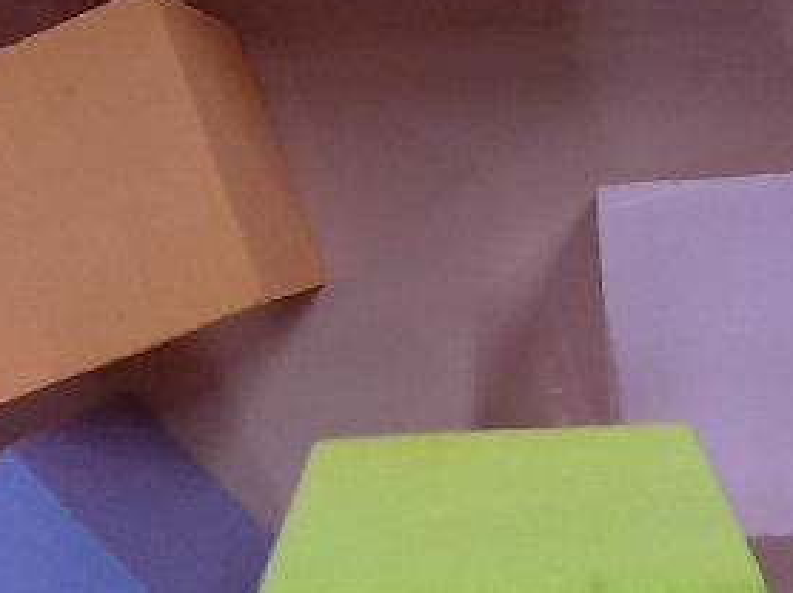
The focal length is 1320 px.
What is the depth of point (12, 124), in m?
0.253
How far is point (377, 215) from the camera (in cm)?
30.1
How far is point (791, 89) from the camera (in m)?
0.288
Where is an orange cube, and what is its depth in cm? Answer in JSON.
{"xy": [98, 189], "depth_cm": 25.1}
